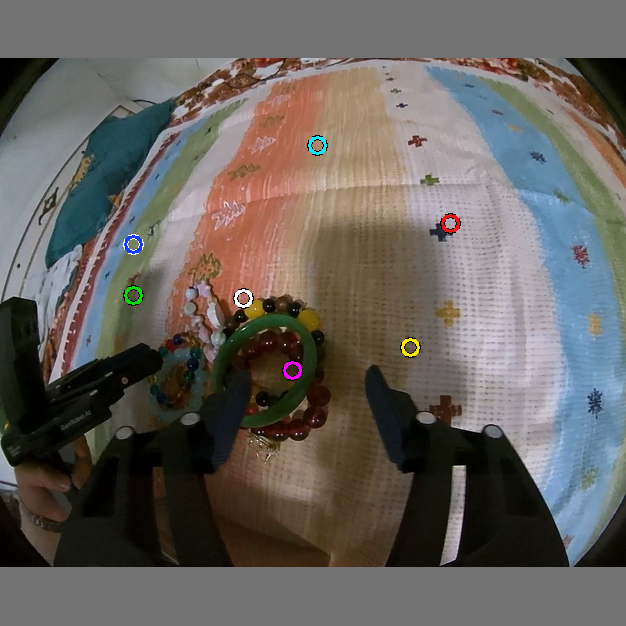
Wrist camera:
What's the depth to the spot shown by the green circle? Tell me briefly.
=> Somewhere near 23.6 cm.
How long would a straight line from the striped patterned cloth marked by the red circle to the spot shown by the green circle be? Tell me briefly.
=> Somewhere around 33.4 cm.
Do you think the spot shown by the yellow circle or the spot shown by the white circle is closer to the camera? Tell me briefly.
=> The spot shown by the yellow circle, by the look of it.
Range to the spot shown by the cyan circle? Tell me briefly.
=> About 21.6 cm from the camera.
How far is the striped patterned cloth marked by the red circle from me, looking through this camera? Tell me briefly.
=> The depth is 14.2 cm.
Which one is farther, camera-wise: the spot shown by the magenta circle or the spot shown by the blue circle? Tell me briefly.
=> I'd go with the spot shown by the blue circle.
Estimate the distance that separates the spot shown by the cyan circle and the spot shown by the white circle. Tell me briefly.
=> 18.6 cm or so.
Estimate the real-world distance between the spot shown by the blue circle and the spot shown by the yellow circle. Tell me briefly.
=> I get 38.4 cm.
